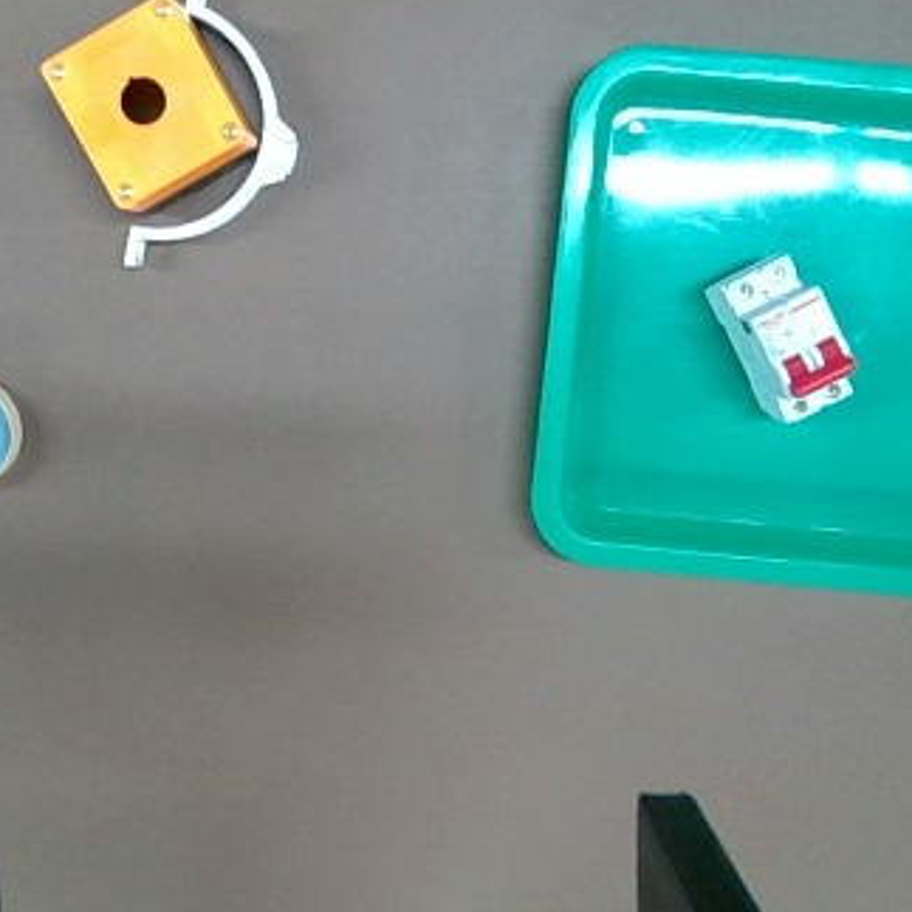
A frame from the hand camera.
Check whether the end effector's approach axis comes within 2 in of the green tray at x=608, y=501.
No
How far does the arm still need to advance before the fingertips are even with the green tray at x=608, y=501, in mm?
424 mm
